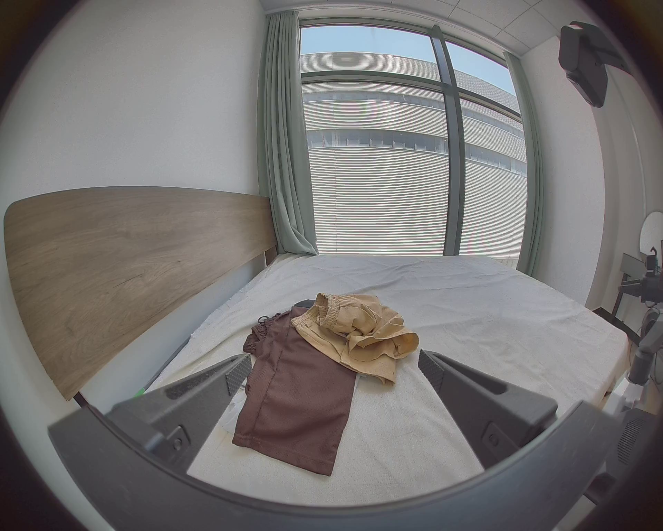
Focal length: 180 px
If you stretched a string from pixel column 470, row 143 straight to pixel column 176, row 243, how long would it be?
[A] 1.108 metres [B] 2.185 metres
B
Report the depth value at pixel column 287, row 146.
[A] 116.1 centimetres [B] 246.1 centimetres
A
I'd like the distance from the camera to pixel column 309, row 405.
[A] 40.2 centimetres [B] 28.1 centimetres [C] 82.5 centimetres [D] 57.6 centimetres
B
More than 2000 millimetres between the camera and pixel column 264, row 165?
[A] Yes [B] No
B
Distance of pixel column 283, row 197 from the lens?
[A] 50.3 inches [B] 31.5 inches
A
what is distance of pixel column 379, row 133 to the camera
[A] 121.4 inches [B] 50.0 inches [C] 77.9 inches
B
